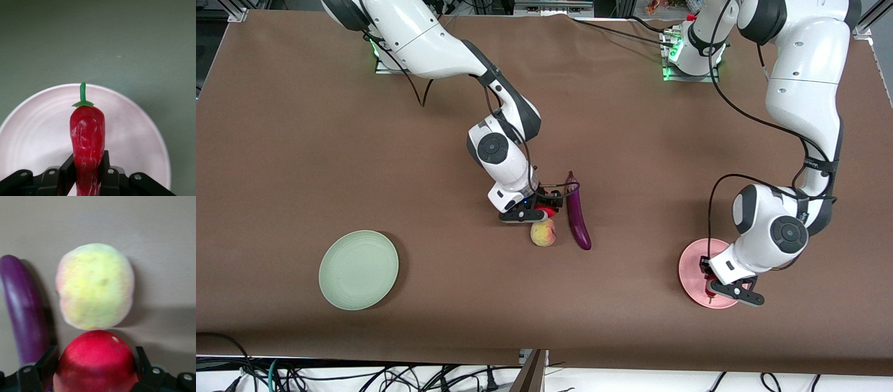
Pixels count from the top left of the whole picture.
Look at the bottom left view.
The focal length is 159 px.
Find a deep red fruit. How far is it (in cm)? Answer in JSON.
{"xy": [95, 361], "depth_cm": 12.7}
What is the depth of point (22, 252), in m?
0.22
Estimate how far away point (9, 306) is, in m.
0.19
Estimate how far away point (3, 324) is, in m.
0.24
